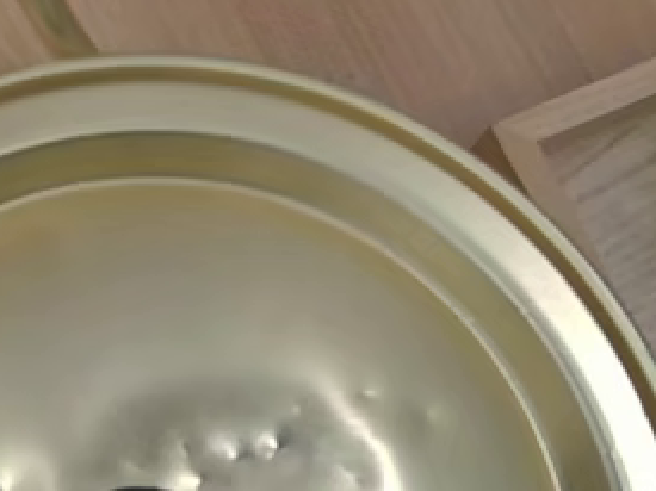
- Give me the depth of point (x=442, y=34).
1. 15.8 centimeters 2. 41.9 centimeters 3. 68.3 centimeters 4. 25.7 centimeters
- 4
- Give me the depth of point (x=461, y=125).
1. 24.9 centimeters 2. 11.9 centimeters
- 1
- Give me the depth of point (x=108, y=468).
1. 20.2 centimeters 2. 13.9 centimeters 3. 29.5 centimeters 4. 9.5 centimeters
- 2
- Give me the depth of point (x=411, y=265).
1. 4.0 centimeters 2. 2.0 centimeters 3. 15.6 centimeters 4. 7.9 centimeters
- 3
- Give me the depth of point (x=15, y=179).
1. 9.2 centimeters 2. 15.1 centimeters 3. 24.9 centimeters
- 2
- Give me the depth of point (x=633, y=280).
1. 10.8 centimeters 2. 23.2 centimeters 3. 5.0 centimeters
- 2
